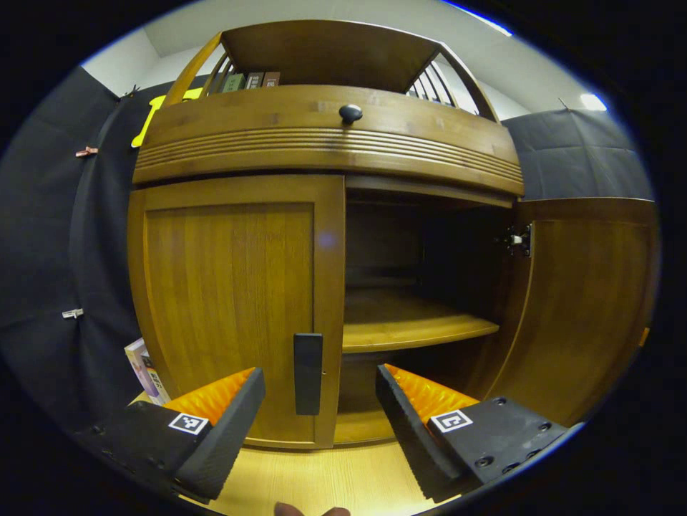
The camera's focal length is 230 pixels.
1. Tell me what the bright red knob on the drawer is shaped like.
The knob on the drawer is black, not red, and it is rounded.
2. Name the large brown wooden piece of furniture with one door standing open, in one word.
Cabinet
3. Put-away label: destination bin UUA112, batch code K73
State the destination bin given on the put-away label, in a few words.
Bin UUA112
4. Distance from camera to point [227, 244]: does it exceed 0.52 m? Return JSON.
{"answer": false}
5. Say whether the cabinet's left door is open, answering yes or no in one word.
No
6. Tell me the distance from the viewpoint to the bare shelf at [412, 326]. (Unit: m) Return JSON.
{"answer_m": 0.333}
